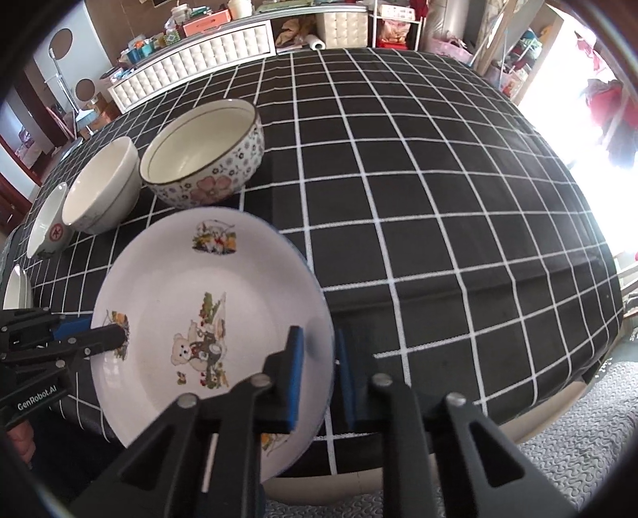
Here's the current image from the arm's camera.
Depth order question: does the flower-patterned bowl at pixel (203, 155) come after point (325, 323) going away from the camera? Yes or no? yes
ok so point (273, 68) and point (346, 144), which one is further away from the camera in this shot point (273, 68)
Is point (211, 359) more distant from the camera than 80 mm? Yes or no? yes
Could you work out the distance between the flower-patterned bowl at pixel (203, 155) and point (284, 222)? 111 mm
Is point (284, 222) less than 100 mm from the camera? Yes or no? no
How do point (416, 157) and point (511, 366) compare, which is closer to the camera? point (511, 366)
